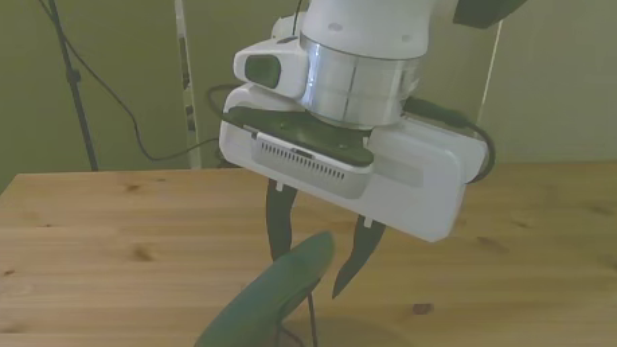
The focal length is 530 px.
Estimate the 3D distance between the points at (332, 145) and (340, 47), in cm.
8.5
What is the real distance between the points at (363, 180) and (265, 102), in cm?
9.4
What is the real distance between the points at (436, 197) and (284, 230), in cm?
14.8
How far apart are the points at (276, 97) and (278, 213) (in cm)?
11.0
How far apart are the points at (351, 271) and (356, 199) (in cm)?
7.2
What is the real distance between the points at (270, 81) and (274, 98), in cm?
1.6
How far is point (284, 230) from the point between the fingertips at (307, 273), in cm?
4.7
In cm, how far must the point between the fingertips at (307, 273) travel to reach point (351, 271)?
5.4
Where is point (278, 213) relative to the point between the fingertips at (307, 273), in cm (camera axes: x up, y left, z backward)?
5.6, 2.7, 2.8
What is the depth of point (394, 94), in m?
0.35
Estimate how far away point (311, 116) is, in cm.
38.3
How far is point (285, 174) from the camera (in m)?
0.43
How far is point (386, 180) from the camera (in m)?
0.38
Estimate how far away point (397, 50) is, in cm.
32.9
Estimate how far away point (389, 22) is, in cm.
32.1
